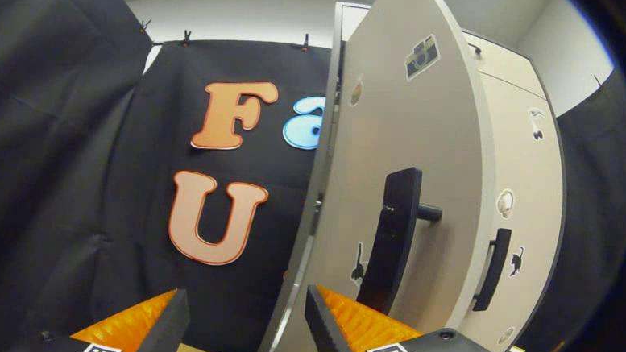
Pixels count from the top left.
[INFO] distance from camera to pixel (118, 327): 7.0 centimetres
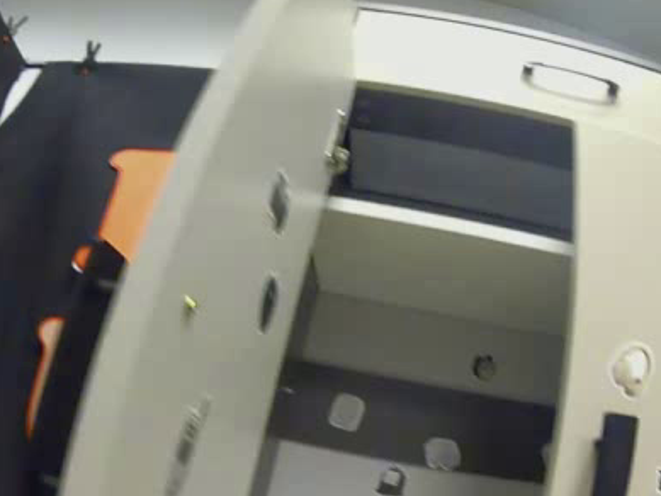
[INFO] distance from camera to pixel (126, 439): 15.8 centimetres
